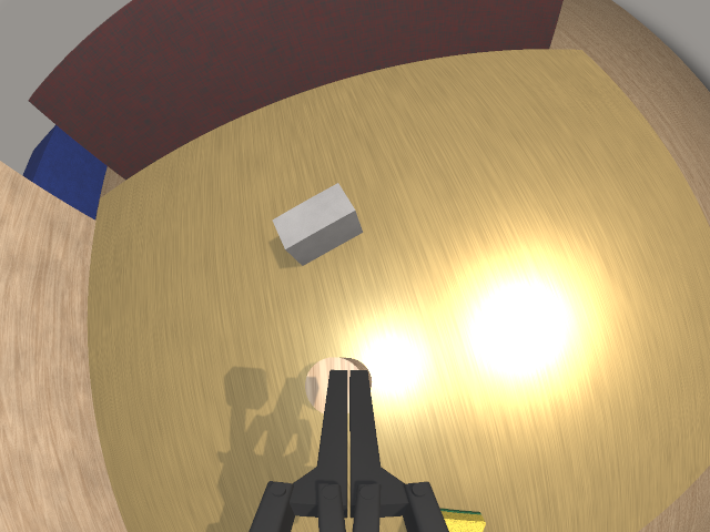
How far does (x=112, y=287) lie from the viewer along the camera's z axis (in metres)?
0.36

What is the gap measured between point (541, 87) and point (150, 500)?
0.84 meters

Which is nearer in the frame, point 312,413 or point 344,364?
point 344,364

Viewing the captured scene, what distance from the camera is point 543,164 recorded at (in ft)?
1.00

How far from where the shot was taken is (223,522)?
23.6 cm

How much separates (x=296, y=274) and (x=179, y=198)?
236 millimetres

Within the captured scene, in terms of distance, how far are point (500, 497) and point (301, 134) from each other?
0.49 m

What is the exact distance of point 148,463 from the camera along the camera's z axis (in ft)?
0.88

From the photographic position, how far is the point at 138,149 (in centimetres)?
48.2

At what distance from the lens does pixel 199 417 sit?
28.1cm

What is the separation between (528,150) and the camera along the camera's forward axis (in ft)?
1.03

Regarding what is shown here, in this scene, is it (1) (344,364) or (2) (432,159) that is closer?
(1) (344,364)

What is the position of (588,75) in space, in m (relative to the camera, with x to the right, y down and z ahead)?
(0.420, -0.342, 0.344)

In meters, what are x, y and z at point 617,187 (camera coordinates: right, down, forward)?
(0.347, -0.103, 0.279)

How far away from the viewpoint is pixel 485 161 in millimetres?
320

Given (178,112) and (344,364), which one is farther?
(178,112)

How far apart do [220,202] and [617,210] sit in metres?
0.52
